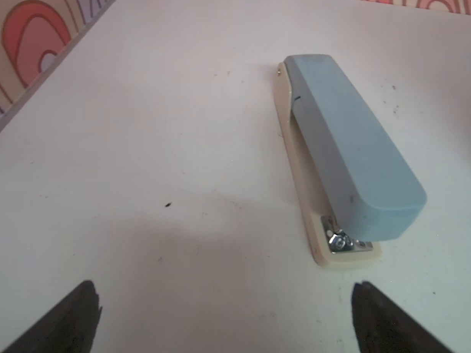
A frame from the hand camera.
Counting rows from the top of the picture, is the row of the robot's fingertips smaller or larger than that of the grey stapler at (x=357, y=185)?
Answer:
larger
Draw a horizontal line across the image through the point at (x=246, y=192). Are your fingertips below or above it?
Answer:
below
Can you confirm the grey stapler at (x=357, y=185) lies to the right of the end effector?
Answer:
yes
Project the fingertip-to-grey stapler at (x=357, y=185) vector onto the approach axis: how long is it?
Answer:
4.2 cm
